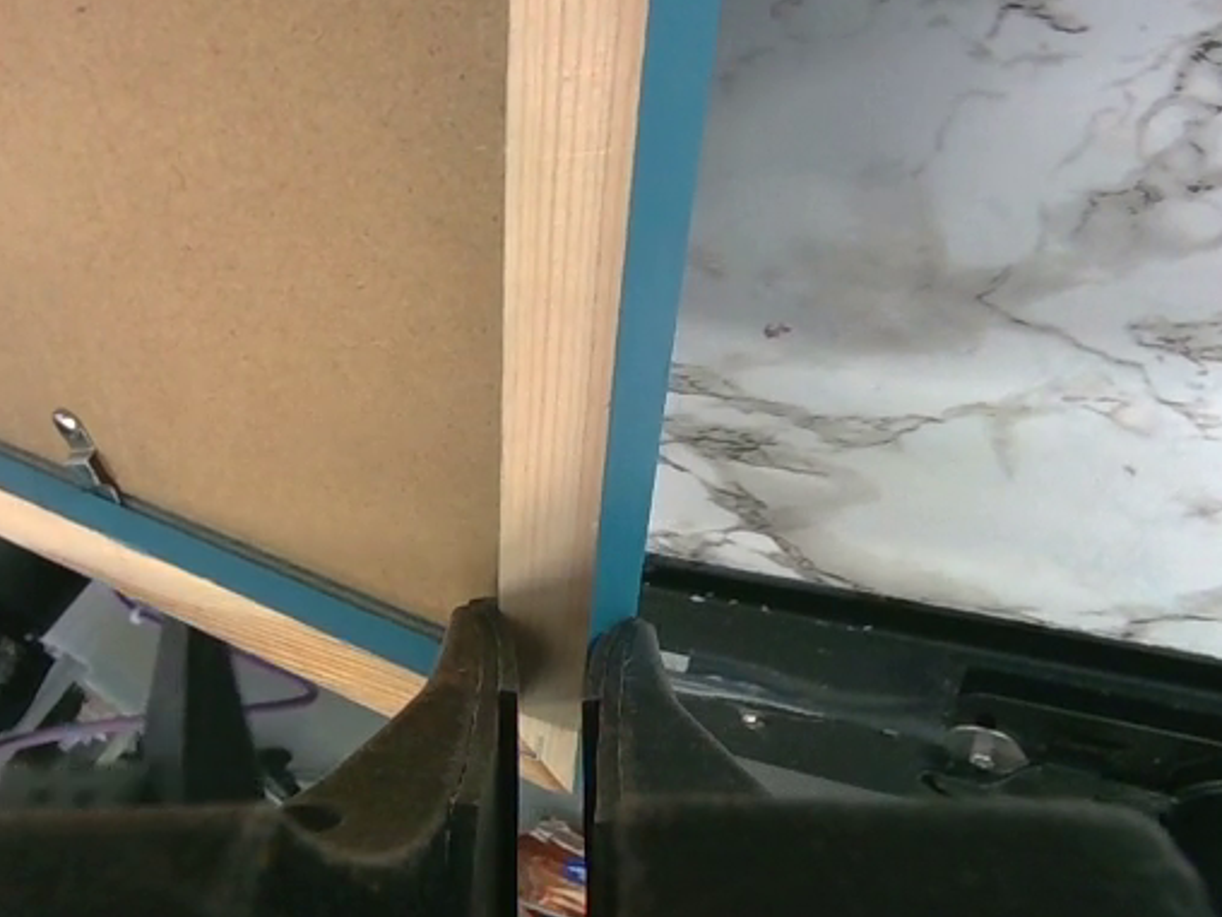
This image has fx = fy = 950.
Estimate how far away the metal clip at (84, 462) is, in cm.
17.6
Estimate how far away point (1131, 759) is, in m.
0.312
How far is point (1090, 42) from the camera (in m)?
0.161
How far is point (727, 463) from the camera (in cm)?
28.5
